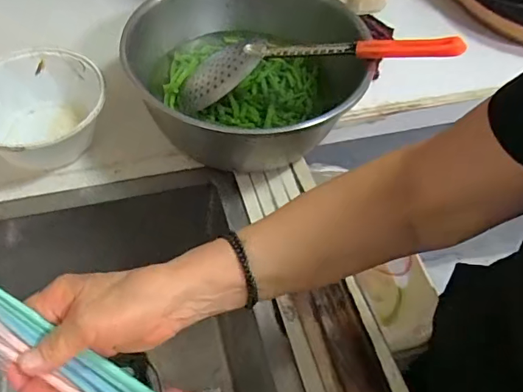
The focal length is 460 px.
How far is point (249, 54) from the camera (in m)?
0.52
